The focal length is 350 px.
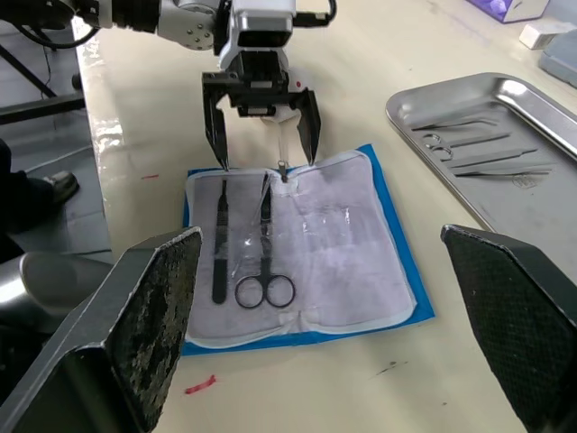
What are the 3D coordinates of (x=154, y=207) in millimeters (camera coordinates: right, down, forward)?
(-118, -6, 316)

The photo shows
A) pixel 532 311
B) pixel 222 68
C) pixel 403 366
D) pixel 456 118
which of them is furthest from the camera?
pixel 456 118

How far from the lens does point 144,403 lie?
6.3 centimetres

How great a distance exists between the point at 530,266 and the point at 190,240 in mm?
76

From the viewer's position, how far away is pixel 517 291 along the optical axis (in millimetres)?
69

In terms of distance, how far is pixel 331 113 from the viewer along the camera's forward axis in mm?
404

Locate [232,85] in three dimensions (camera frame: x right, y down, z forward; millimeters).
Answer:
(-49, -116, 319)

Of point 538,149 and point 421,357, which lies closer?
point 421,357

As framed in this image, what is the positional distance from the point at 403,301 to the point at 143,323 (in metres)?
0.23

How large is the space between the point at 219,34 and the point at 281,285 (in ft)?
0.80

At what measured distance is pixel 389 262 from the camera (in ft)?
0.91

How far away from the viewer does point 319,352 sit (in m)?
0.24

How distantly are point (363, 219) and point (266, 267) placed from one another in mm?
93

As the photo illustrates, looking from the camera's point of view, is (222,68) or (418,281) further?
(222,68)

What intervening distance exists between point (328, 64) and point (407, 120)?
0.14 meters

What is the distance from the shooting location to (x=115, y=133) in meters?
0.37

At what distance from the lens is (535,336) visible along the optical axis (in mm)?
64

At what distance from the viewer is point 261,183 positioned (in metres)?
0.33

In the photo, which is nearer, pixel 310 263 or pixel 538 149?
pixel 310 263

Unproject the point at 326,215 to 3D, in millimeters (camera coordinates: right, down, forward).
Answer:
(34, 1, 305)

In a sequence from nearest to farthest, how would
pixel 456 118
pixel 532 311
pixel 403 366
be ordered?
1. pixel 532 311
2. pixel 403 366
3. pixel 456 118

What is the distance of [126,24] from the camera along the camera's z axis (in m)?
0.33

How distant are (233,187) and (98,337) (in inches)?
10.84
